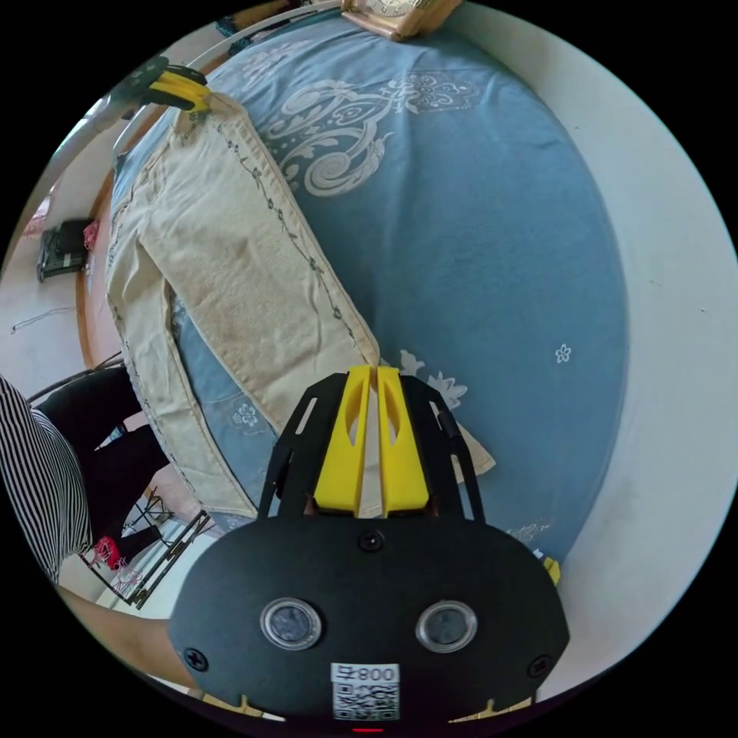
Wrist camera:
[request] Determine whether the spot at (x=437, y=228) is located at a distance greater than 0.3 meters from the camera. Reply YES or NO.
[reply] NO
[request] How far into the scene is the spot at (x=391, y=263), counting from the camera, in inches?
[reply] ~8 inches
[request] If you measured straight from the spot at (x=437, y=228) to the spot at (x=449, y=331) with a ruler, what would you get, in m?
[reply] ~0.11 meters
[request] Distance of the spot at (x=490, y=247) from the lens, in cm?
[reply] ~19 centimeters
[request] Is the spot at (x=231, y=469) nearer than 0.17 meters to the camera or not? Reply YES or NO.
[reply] NO
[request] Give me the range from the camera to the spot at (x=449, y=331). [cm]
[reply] ~22 centimeters
